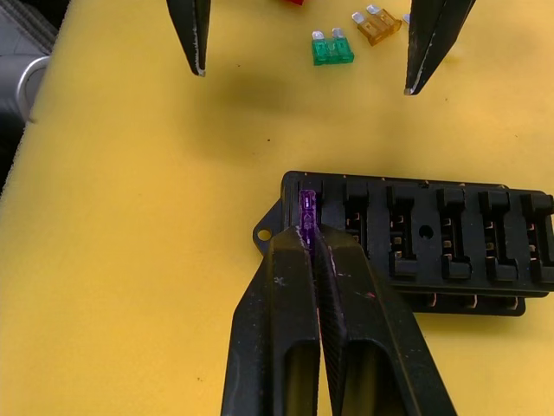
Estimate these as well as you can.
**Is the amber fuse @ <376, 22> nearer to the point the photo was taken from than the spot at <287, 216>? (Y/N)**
N

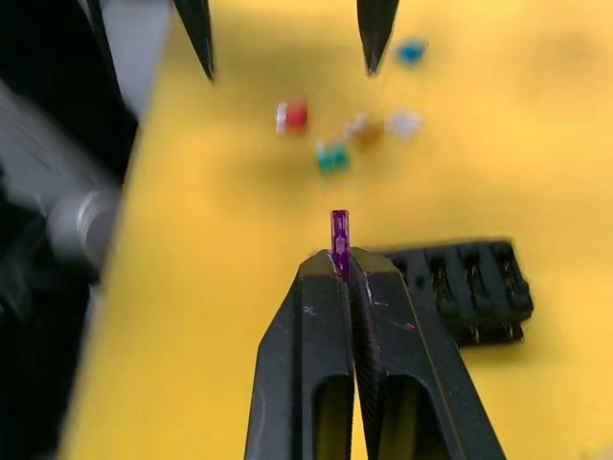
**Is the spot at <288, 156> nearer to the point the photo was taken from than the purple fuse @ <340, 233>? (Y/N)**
N

